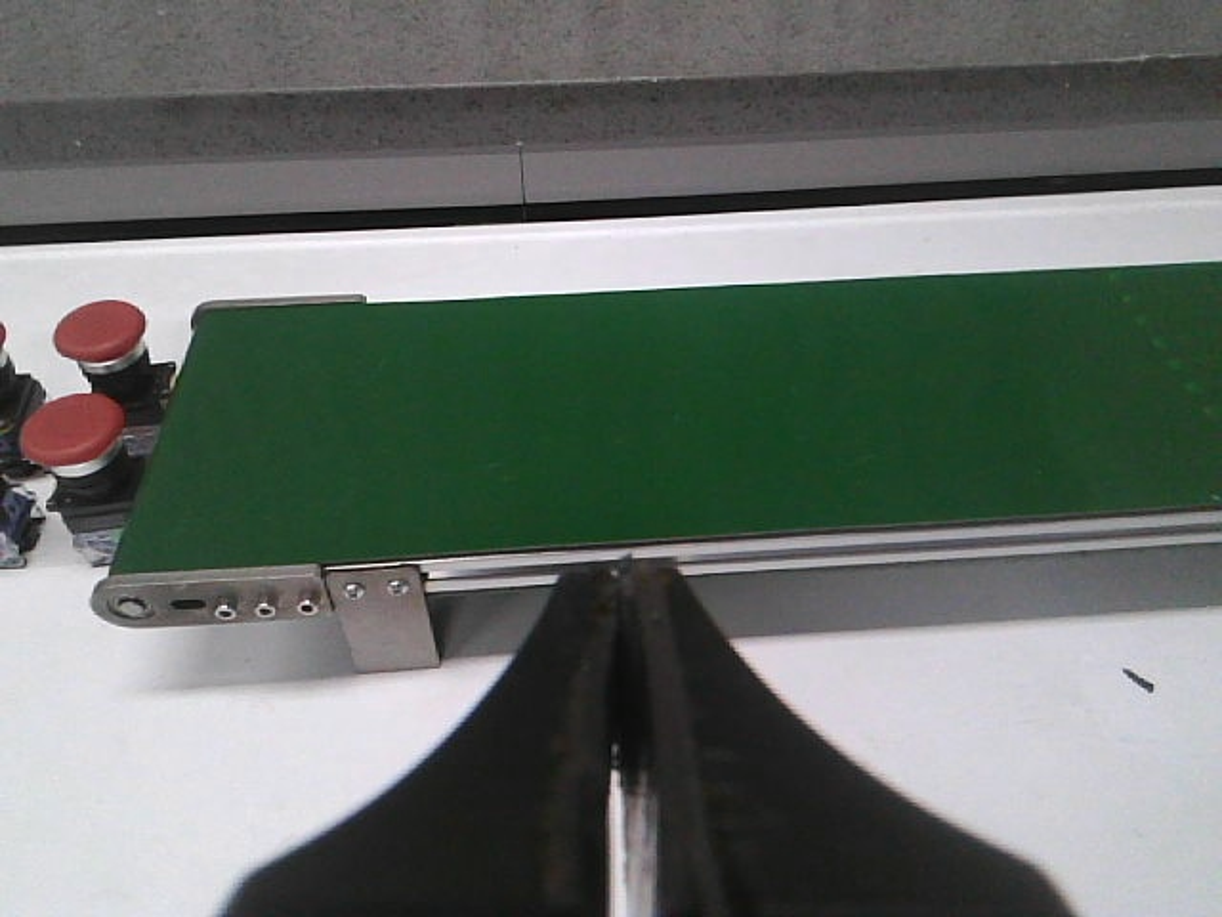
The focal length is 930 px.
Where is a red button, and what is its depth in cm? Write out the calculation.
Pixel: (100, 333)
Edge pixels: (56, 331), (144, 331)
Apparent span = 144 - 56 = 88 px
Physical span ~ 3.7 cm
Depth = focal length * physical span / apparent span = 930 * 3.7 / 88 = 39.1 cm
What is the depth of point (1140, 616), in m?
0.406
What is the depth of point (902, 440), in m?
0.381
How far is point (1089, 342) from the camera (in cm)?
42.4
